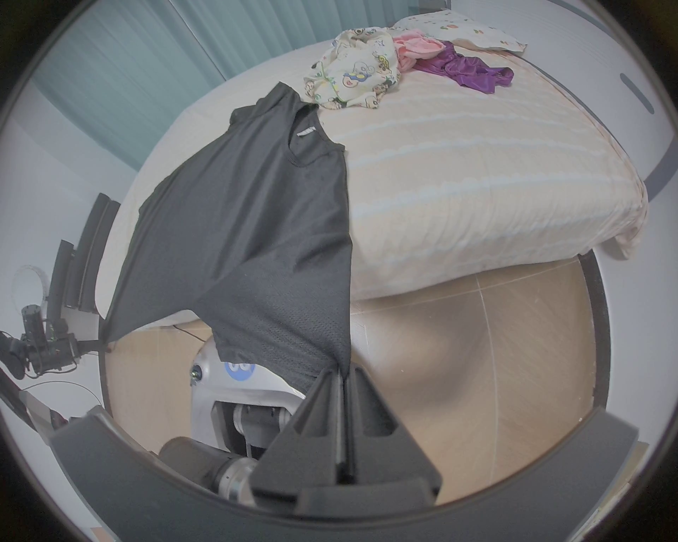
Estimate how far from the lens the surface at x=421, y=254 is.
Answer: About 219 millimeters
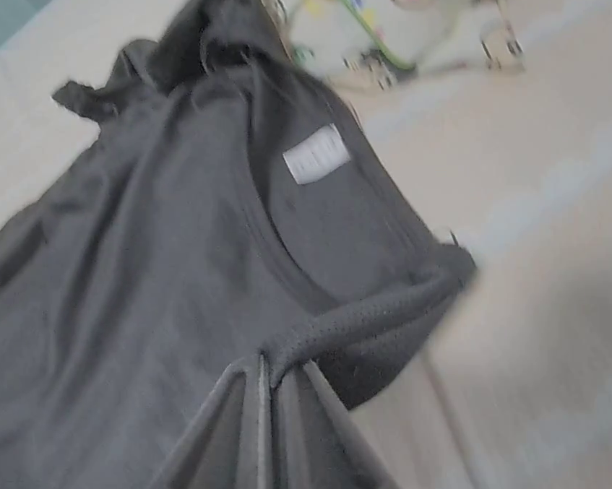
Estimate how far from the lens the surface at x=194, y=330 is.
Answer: About 168 millimeters
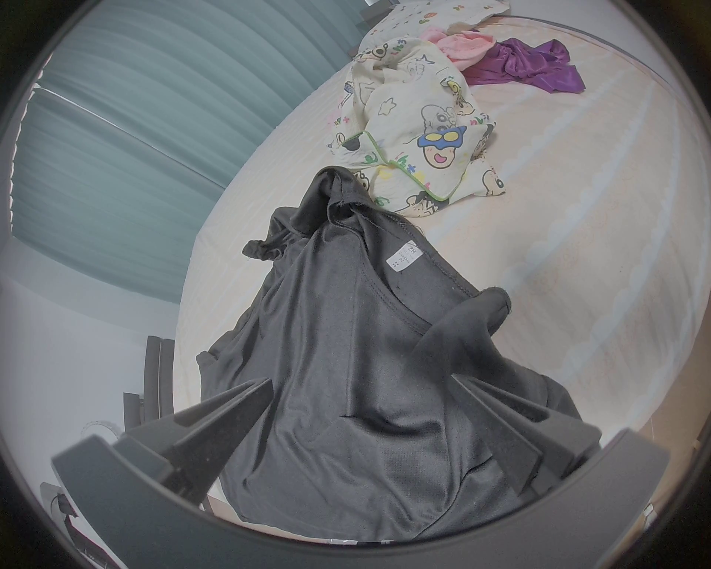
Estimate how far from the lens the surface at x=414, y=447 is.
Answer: About 113 millimeters
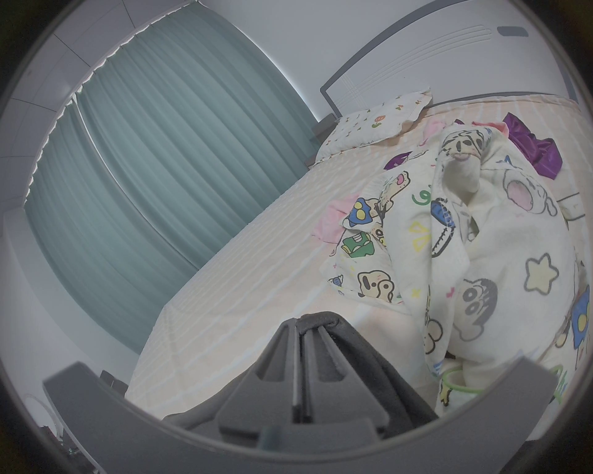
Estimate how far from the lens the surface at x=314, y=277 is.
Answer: About 252 millimeters
